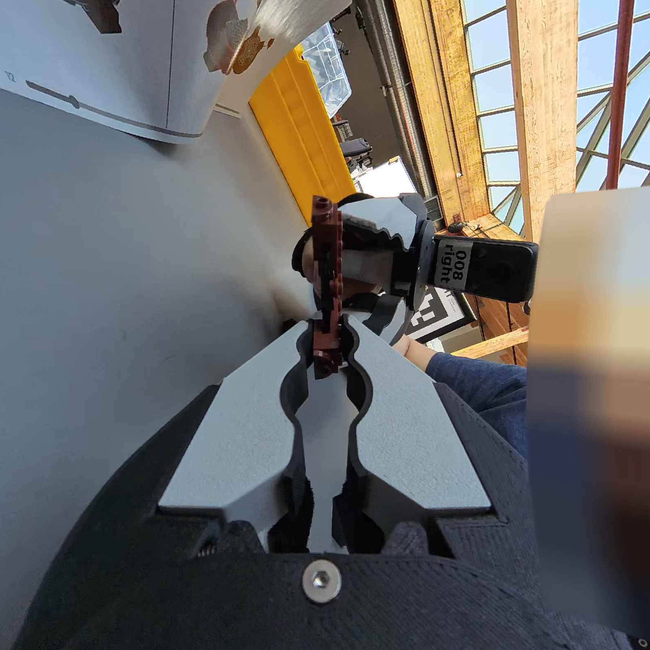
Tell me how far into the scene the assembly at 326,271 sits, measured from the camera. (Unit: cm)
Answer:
~13.0 centimetres.
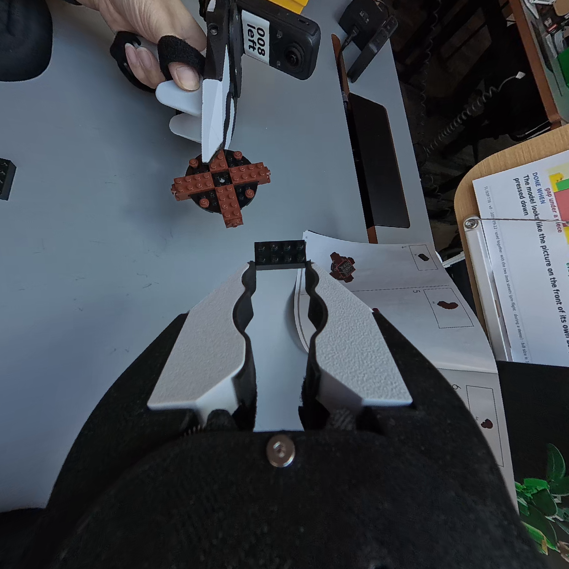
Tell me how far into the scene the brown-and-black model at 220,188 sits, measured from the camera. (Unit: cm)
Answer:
~20.7 centimetres.
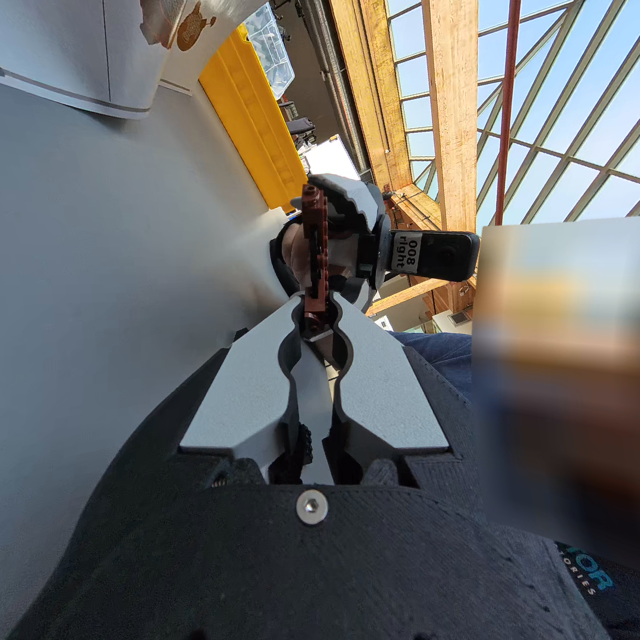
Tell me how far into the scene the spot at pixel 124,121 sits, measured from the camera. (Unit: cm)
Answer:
~19.5 centimetres.
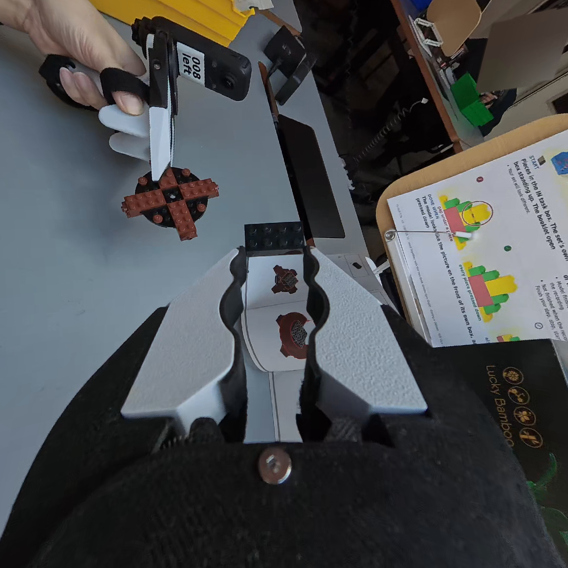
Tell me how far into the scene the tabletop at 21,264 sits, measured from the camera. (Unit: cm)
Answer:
~23.1 centimetres.
